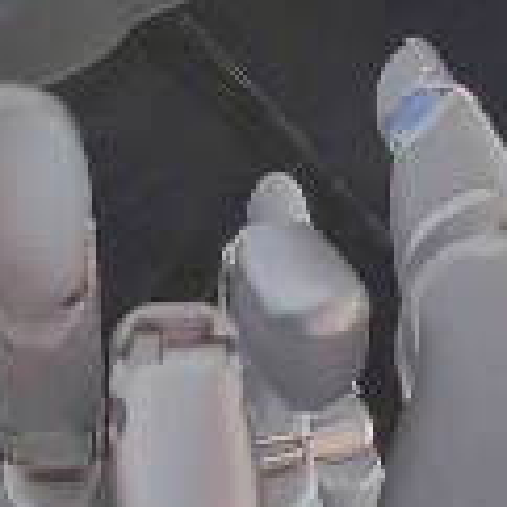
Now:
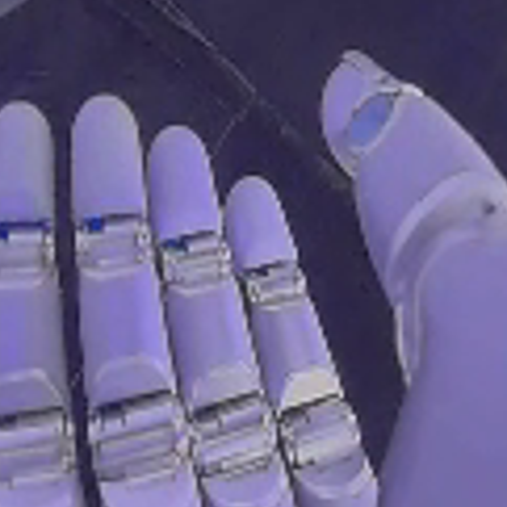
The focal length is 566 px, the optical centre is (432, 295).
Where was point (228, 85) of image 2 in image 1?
[284, 142]
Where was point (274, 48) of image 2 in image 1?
[329, 107]
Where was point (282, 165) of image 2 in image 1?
[332, 215]
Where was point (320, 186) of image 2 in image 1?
[365, 237]
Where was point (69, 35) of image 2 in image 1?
[133, 86]
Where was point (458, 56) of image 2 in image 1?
out of view
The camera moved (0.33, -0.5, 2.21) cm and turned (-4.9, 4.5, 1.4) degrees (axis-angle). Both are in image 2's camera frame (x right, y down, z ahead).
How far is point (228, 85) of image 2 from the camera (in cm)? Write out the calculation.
Same point in image 1: (284, 142)
Lens distortion: too large to triangulate
Estimated depth ~ 83.8 cm
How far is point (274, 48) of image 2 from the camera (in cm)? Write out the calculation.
Same point in image 1: (329, 107)
Lens distortion: too large to triangulate
Estimated depth ~ 84.0 cm
